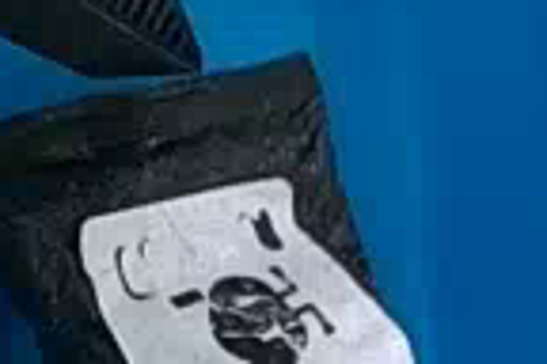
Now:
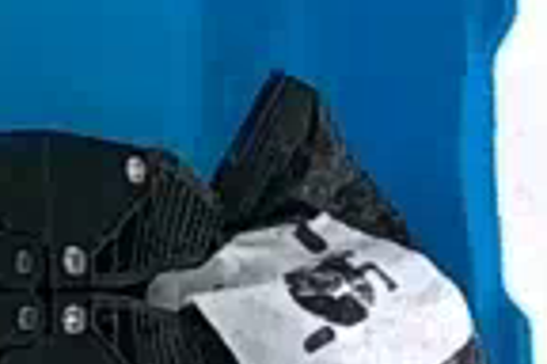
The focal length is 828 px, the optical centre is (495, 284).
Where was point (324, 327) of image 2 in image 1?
moved
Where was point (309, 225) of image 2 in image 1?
moved
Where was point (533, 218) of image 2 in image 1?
out of view
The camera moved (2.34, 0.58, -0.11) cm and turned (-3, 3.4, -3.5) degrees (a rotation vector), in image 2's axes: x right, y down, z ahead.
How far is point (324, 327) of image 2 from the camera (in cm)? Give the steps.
Same point in image 1: it moved, so can't triangulate
Depth by eye ~ 18.0 cm
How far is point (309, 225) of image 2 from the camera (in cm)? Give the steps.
Same point in image 1: it moved, so can't triangulate
Depth by eye ~ 19.9 cm
